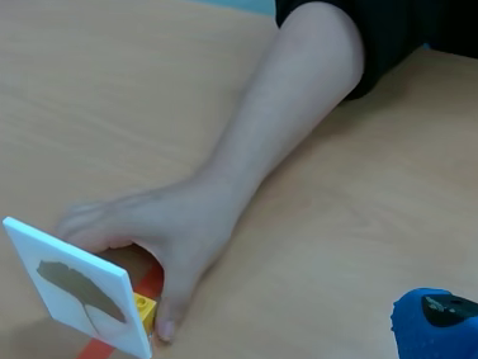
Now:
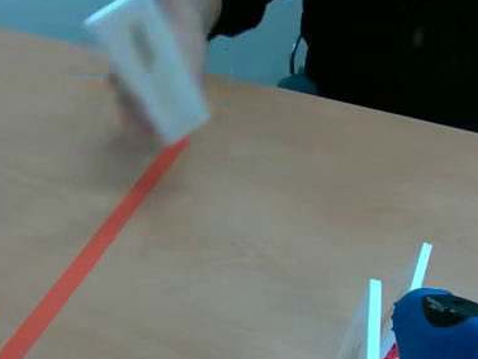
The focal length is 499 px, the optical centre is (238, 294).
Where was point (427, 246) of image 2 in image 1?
out of view
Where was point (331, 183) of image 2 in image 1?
[466, 149]
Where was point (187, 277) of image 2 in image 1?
[306, 245]
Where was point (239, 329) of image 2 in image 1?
[364, 304]
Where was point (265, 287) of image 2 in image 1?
[393, 261]
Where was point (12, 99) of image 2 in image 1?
[123, 58]
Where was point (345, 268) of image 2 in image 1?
out of view
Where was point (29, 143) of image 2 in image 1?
[141, 103]
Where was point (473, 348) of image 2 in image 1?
on the gripper
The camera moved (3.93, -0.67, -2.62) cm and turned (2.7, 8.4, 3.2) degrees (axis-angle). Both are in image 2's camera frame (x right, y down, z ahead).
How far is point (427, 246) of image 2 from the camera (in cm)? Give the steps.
Same point in image 1: out of view, so can't triangulate
Estimated depth ≈ 31.0 cm
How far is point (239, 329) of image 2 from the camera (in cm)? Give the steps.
Same point in image 1: (364, 304)
Lens distortion: small
With the camera's turn undone = (364, 304) rotated by (-2.7, -8.4, -3.2) degrees = (290, 322)
Parallax in x = 290 − 239 = 51 px
Pixels from centre = 290 − 238 = 52 px
Depth = (focal length × move right − pixels from centre × move ahead) / parallax = (499 × 3.93 − 52 × (-2.62)) / 51 = (1961.07 − (-136.24)) / 51 = 2097.31 / 51 = 41.1 cm
